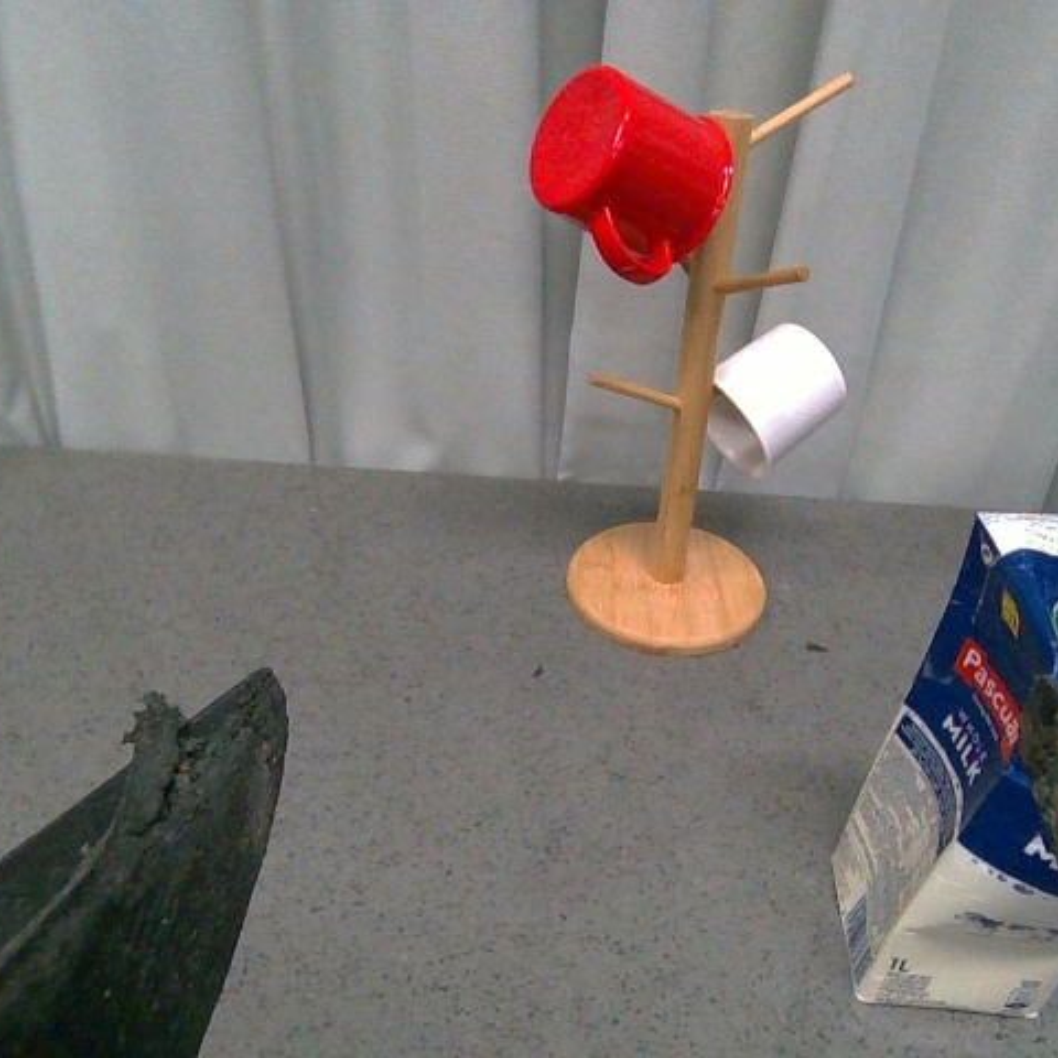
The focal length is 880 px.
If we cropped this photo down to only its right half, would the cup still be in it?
yes
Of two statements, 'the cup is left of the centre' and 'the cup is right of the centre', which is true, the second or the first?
the second
